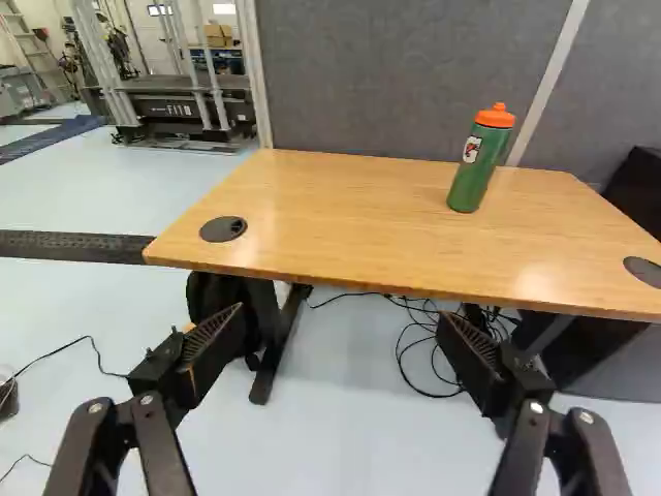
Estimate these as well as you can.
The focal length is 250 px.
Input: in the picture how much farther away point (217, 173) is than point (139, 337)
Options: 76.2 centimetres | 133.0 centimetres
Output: 133.0 centimetres
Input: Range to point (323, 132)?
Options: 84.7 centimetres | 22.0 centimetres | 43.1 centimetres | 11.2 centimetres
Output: 84.7 centimetres
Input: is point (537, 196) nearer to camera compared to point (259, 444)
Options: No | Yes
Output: Yes
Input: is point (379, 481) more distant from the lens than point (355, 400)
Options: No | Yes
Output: No
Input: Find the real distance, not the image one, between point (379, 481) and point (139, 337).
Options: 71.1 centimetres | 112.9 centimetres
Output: 112.9 centimetres
